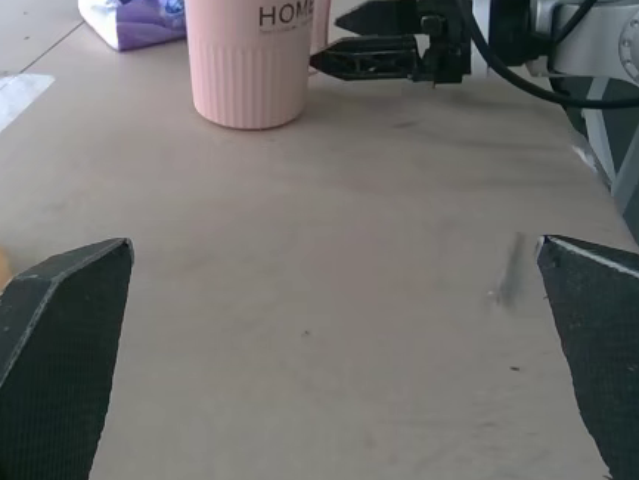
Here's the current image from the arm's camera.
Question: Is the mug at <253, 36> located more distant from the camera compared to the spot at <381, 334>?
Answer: yes

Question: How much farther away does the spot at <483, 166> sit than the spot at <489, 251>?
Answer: about 61 mm

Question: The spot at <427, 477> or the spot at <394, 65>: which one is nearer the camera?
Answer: the spot at <427, 477>

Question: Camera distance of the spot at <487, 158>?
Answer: about 364 mm

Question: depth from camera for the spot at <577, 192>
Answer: about 348 mm

